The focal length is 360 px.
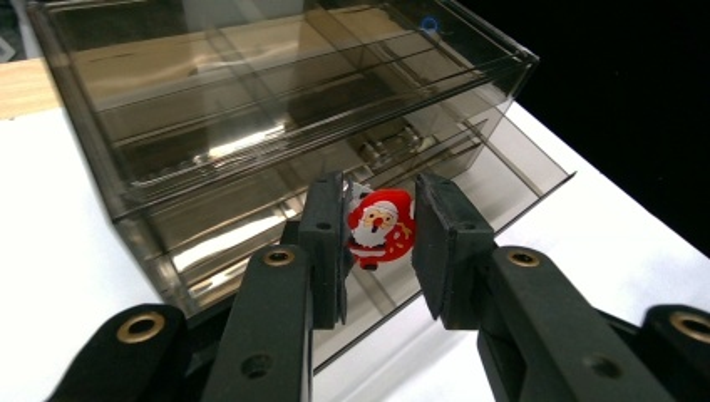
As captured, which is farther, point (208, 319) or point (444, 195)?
point (444, 195)

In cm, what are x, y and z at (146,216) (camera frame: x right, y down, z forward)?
(-6.6, 0.5, 11.5)

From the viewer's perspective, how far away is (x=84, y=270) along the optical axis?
0.647ft

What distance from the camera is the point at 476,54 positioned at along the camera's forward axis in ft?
0.737

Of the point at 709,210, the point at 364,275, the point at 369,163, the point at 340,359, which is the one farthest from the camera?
the point at 709,210

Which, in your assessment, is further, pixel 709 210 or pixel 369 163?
pixel 709 210

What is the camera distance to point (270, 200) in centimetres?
15.4

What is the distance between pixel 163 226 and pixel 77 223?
0.431ft

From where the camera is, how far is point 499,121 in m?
0.250

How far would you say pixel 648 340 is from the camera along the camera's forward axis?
0.204 feet

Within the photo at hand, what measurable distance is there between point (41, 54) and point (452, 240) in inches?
6.94

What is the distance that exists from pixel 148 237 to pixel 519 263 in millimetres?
115

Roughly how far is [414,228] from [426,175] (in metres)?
0.017

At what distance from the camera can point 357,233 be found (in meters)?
0.102

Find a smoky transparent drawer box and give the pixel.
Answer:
(252, 92)

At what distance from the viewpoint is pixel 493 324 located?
7.4cm

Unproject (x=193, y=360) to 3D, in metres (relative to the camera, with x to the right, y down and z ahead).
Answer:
(-0.029, 0.029, 0.065)

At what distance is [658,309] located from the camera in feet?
0.212
